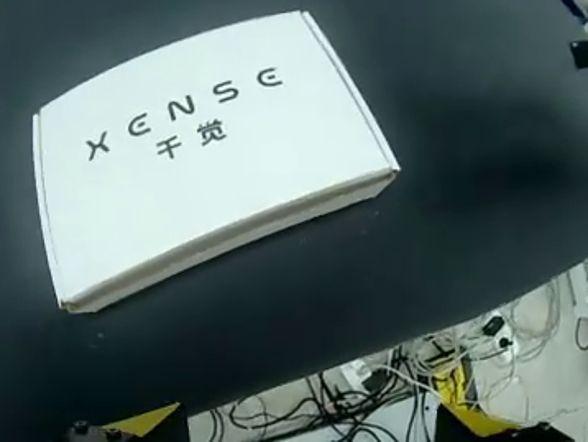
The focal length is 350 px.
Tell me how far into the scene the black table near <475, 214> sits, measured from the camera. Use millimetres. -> 227 mm
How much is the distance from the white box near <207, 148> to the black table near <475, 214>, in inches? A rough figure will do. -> 7 in
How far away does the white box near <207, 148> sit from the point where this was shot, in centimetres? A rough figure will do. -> 17 cm
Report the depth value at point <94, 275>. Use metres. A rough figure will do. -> 0.15 m
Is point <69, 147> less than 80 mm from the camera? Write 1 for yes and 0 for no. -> 0
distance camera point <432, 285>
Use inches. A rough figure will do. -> 8 in
